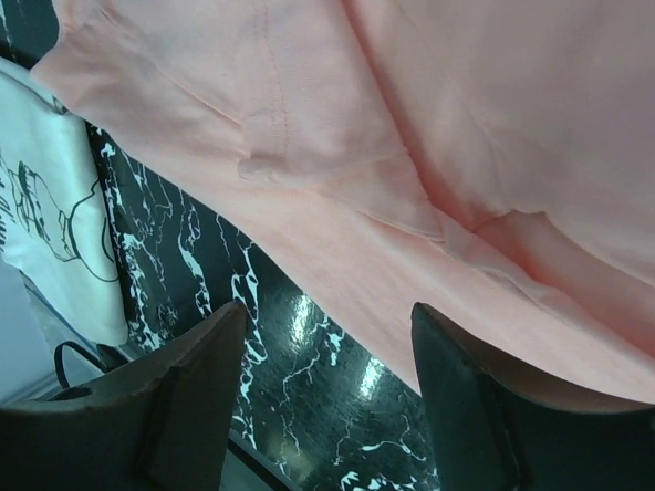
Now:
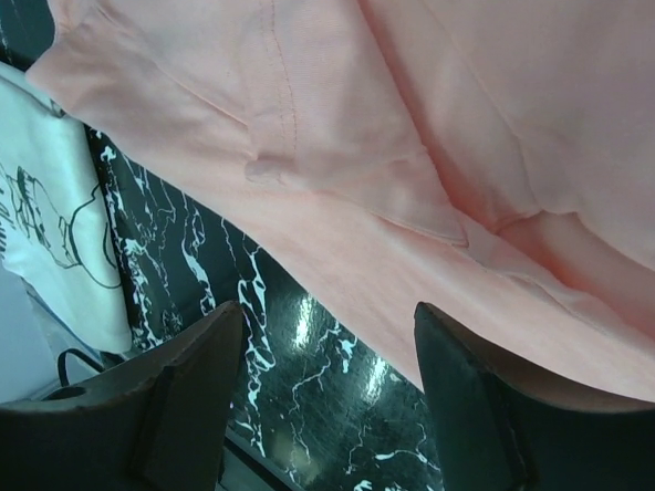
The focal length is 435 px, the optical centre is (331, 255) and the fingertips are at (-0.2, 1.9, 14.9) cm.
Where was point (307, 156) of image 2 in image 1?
[297, 155]
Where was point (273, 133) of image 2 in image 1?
[266, 133]
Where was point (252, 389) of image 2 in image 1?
[244, 382]
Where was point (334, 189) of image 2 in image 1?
[322, 187]
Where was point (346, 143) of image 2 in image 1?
[333, 143]
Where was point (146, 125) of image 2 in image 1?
[145, 124]
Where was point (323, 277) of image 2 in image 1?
[312, 271]
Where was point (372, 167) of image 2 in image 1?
[357, 166]
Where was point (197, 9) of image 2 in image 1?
[196, 13]
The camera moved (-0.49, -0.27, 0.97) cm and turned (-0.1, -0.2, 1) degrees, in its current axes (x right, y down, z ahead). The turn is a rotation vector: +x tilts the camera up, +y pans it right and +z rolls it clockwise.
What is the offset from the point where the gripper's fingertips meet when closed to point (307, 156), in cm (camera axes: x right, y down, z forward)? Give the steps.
In image 1: (297, 155)
Lens distortion: small
Without the rotation = (297, 155) rotated by (0.1, 0.2, -1) degrees = (297, 155)
Parallax in x = 297 − 307 = -10 px
Pixels from centre = 297 − 331 = -34 px
Depth = (focal length × move right − pixels from centre × move ahead) ÷ parallax = (435 × (-0.49) − (-34) × 0.97) ÷ (-10) = (-213.15 − (-32.98)) ÷ (-10) = -180.17 ÷ (-10) = 18.0 cm
Right of the camera = (x − centre x) × depth ÷ focal length = (307 − 331) × 18.0 ÷ 435 = -1.0 cm
Down from the camera = (y − centre y) × depth ÷ focal length = (156 − 255) × 18.0 ÷ 435 = -4.1 cm
Offset = (right, down, depth) − fingertips = (-1.0, -4.1, 18.0) − (-0.2, 1.9, 14.9) = (-0.8, -6.0, 3.1) cm
Between the fingers? no
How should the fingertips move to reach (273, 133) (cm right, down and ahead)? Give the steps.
In image 1: (266, 133)
Lens distortion: small
Without the rotation = (266, 133) rotated by (0.1, 0.2, -1) degrees = (265, 133)
Parallax in x = 265 − 273 = -8 px, too small to triangulate
Estimated depth ≈ 18.2 cm
Right of the camera = (x − centre x) × depth ÷ focal length = (273 − 331) × 18.2 ÷ 435 = -2.4 cm
Down from the camera = (y − centre y) × depth ÷ focal length = (133 − 255) × 18.2 ÷ 435 = -5.1 cm
Offset = (right, down, depth) − fingertips = (-2.4, -5.1, 18.2) − (-0.2, 1.9, 14.9) = (-2.2, -7.0, 3.3) cm
Between the fingers? no
